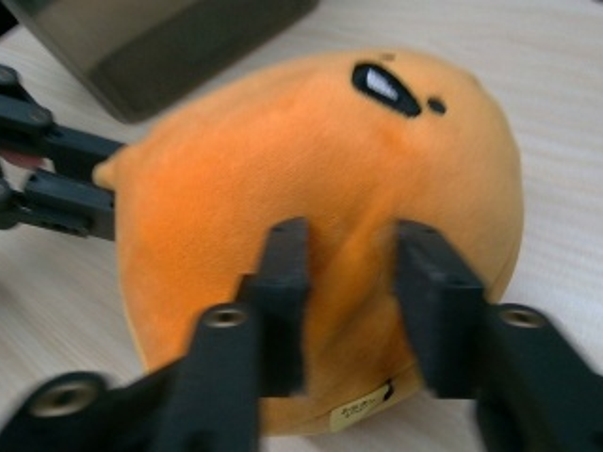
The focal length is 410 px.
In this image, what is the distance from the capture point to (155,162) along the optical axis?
109 millimetres

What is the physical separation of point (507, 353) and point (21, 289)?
26.7cm

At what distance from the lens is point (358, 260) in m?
0.098

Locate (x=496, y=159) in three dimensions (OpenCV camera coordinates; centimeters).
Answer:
(5.4, -1.9, 11.2)

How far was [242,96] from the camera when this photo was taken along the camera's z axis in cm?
11.7

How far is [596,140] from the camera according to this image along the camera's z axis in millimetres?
200

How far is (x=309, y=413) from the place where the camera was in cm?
10.2

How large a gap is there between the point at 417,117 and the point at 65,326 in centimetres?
20.9

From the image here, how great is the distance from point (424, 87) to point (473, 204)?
35 mm

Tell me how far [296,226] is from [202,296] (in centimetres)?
2.9

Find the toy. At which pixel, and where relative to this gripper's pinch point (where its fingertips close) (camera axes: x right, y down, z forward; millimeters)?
[294, 149], offset (-15, -28, 2)

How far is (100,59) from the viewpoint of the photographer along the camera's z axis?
0.860 feet

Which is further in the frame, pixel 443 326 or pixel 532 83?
pixel 532 83

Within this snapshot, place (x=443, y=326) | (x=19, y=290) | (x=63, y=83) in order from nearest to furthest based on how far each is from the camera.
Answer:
1. (x=443, y=326)
2. (x=19, y=290)
3. (x=63, y=83)

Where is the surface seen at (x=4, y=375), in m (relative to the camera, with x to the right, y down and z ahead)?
(-0.150, 0.076, 0.212)

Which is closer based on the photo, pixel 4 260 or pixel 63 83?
pixel 4 260

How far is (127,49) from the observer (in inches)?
10.48

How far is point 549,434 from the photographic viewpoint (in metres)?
0.045
